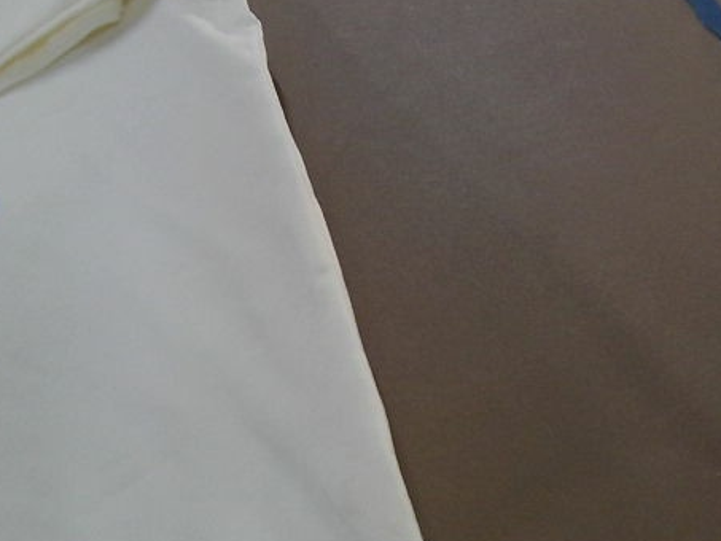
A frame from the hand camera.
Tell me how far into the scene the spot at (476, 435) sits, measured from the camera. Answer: I'd estimate 10.1 inches.
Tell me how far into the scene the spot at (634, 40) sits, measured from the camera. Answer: I'd estimate 11.7 inches.
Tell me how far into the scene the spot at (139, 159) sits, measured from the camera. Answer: I'd estimate 13.3 inches.
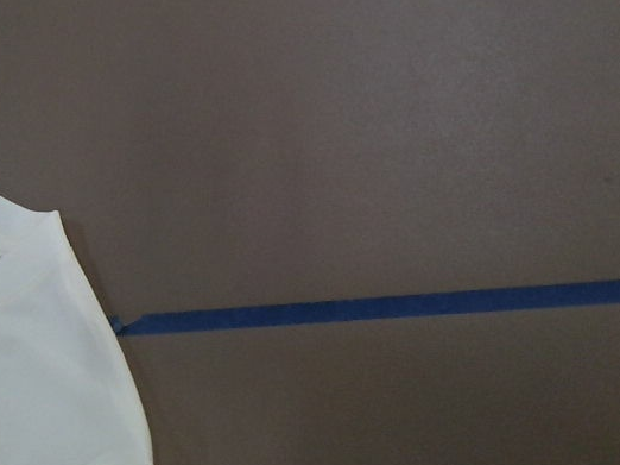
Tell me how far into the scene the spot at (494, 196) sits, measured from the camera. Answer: I'd estimate 10.4 inches.
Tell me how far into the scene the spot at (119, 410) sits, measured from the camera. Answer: I'd estimate 9.9 inches.
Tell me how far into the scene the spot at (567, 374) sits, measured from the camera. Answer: I'd estimate 9.3 inches.
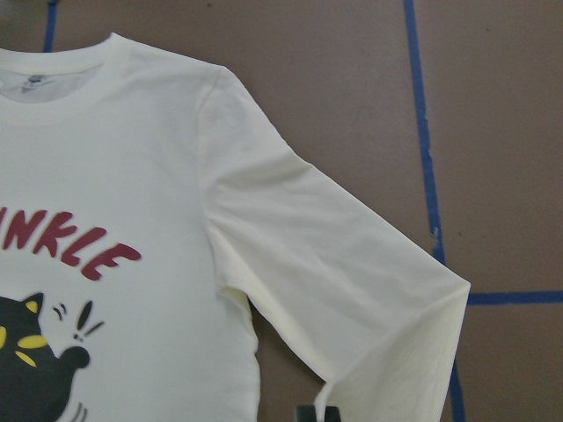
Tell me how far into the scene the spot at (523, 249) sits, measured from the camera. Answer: I'd estimate 14.1 inches.
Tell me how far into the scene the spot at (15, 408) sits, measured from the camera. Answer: I'd estimate 14.3 inches.
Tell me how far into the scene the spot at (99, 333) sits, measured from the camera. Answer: I'd estimate 14.6 inches.
